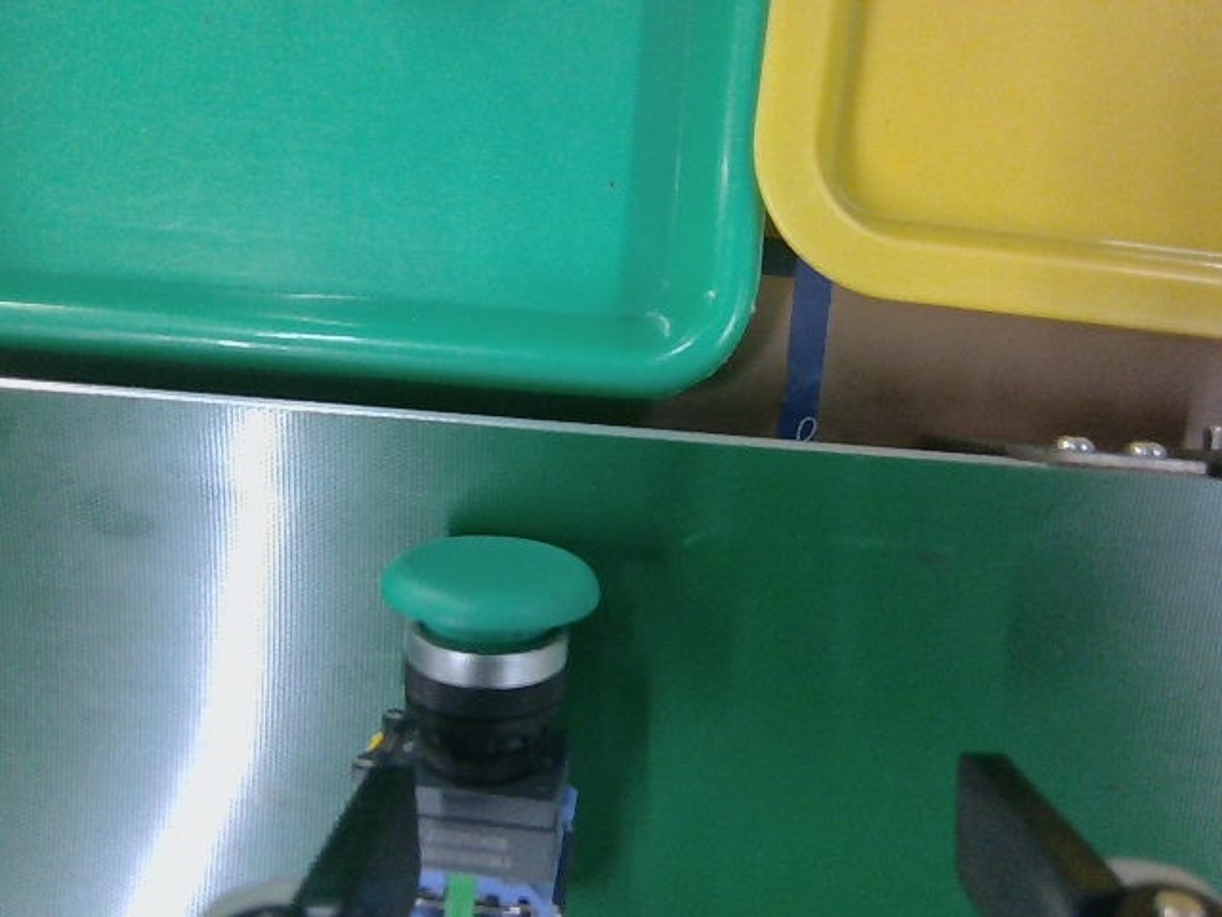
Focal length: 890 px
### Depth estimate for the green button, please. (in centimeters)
Roughly 15.2 cm.

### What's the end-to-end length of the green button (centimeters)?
I'd say 3.8 cm.

